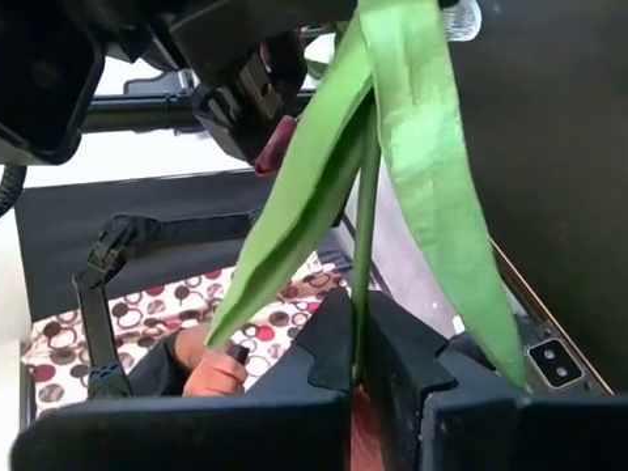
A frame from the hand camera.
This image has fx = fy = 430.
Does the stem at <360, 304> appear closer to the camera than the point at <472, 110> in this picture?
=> yes
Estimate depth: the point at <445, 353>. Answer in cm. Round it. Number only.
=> 7
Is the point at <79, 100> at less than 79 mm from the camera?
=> no
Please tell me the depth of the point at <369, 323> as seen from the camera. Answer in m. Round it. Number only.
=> 0.09
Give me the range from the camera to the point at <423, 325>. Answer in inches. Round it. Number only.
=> 3
